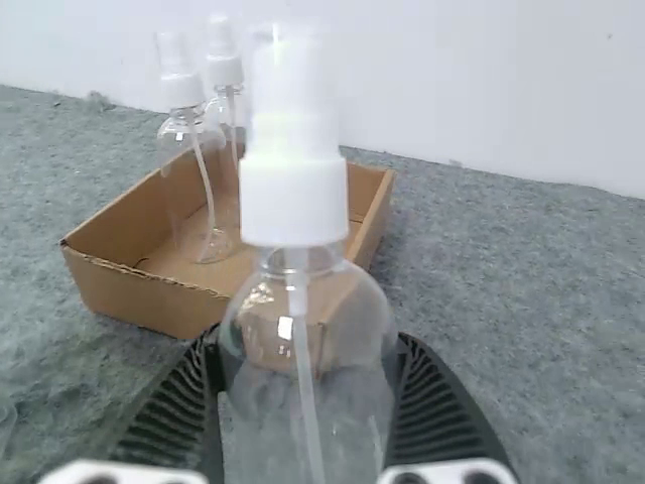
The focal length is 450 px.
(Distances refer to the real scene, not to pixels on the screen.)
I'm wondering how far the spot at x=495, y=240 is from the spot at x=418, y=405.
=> 12 inches
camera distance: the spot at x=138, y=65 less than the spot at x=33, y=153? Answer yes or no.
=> no
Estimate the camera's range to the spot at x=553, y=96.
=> 17 inches
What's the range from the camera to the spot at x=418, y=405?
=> 4 inches
